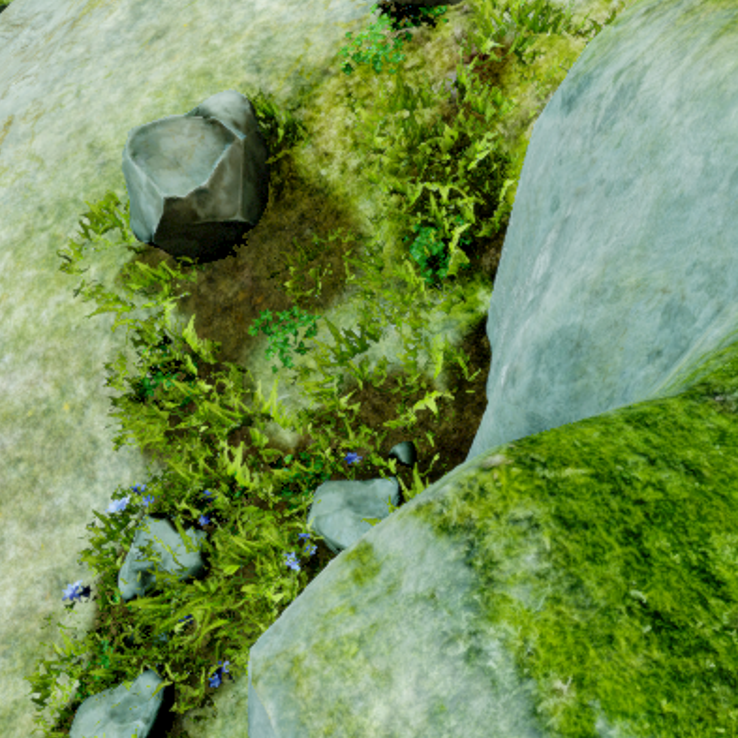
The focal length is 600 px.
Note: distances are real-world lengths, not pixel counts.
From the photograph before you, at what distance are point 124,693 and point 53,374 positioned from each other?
2544 millimetres

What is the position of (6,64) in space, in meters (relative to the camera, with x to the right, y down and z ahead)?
(-4.34, -3.65, 7.00)

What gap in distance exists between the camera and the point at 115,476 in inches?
189

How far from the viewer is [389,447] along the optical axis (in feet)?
14.7

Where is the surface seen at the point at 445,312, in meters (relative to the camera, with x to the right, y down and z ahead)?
(0.60, -0.45, 4.69)

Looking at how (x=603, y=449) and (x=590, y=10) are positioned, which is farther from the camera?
(x=590, y=10)

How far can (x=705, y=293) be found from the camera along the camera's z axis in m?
2.33

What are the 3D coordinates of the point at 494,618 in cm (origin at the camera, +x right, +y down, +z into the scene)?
(34, 67, 167)

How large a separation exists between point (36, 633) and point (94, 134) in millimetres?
4423

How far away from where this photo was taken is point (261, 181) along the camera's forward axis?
490 cm

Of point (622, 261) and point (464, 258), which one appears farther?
point (464, 258)

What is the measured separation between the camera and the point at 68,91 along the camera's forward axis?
20.1 ft

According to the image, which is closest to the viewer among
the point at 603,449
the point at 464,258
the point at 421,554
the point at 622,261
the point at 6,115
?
the point at 603,449

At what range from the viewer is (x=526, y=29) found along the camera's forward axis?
4.91 m

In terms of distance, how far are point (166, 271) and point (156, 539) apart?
83.0 inches

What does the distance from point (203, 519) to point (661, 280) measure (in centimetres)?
341

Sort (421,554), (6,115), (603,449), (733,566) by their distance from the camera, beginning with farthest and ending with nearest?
1. (6,115)
2. (421,554)
3. (603,449)
4. (733,566)

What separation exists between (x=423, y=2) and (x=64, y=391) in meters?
4.48

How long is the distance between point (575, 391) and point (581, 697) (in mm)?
1609

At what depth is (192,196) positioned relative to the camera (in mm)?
4303

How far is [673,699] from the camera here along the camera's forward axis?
1.39 meters

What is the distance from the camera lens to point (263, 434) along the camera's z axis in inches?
181
